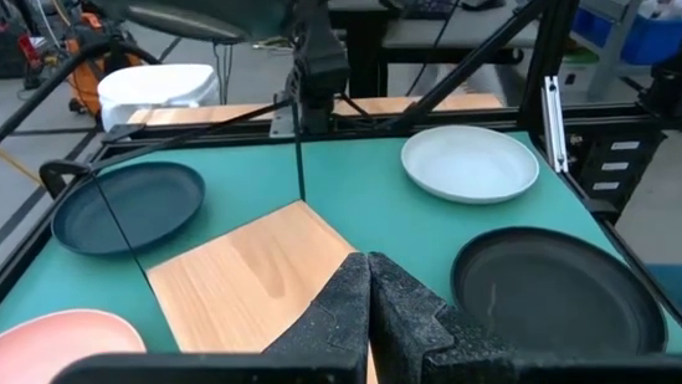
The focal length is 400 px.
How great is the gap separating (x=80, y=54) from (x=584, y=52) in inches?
118.56

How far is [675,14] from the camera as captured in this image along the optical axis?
1.960m

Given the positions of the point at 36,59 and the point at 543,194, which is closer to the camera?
the point at 543,194

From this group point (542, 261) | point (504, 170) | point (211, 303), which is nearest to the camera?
point (211, 303)

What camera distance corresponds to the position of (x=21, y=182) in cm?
209.7

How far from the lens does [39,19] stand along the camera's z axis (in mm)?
3482

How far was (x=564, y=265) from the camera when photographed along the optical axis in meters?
0.454

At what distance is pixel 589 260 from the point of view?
447 mm

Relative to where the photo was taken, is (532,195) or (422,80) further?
(422,80)

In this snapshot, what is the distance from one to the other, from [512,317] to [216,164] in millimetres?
473

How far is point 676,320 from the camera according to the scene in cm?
39.9

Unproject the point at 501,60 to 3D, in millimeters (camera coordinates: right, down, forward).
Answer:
(364, -299, 932)

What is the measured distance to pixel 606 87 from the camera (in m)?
2.202

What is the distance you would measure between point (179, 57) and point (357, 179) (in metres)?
3.326

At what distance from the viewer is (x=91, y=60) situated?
236.3cm

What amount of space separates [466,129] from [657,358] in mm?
674

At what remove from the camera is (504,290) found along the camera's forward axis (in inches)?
16.93

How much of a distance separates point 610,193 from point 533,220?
0.364 meters

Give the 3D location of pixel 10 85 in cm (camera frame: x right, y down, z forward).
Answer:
(-265.5, -85.8, 316.3)

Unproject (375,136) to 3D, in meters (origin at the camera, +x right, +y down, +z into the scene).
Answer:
(0.059, -0.095, 0.696)

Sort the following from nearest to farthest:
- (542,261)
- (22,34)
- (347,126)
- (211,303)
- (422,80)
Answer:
1. (211,303)
2. (542,261)
3. (347,126)
4. (422,80)
5. (22,34)

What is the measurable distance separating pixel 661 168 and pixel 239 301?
242.4 centimetres

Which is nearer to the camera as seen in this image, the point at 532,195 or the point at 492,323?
the point at 492,323
